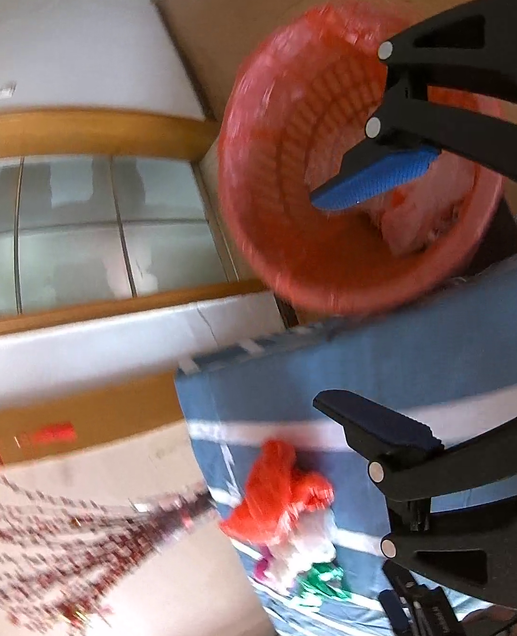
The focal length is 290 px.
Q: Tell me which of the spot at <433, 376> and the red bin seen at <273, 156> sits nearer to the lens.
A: spot at <433, 376>
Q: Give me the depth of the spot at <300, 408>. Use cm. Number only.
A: 25.7
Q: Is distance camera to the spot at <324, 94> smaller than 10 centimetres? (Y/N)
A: N
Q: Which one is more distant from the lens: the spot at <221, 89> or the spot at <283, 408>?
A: spot at <221, 89>
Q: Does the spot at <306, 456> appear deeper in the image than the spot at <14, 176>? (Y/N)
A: N
